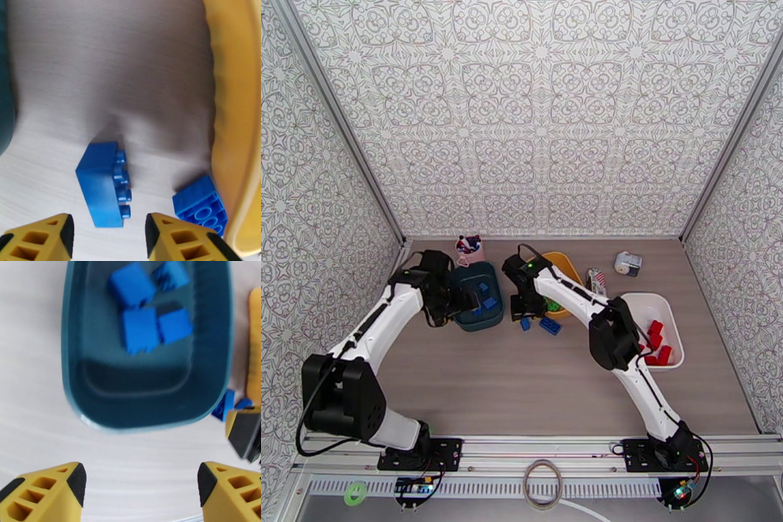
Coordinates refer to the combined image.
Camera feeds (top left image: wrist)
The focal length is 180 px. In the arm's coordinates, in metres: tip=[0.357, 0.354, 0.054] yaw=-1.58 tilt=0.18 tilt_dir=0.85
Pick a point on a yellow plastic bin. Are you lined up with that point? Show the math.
Yellow plastic bin: at (234, 128)
Spot straight below the gripper: (118, 211)
Error right in the image: about 0.048 m
Error up in the image: about 0.057 m
Image right, in the arm's axes = (cos(yaw), sin(yaw)) = (cos(-1.58), sin(-1.58)) = (-0.009, -1.000)
Image up, in the arm's axes = (-sin(yaw), cos(yaw)) = (1.000, -0.009)
Move = error right * image right + error up * image up = 0.048 * (-0.009, -1.000) + 0.057 * (1.000, -0.009) = (0.057, -0.049) m
Goal = tip + move = (0.357, 0.354) + (0.057, -0.049) = (0.414, 0.305) m
Length of the move = sqrt(0.057^2 + (-0.049)^2) = 0.075 m
Lined up (within 0.02 m)? 0.075 >= 0.02, so no
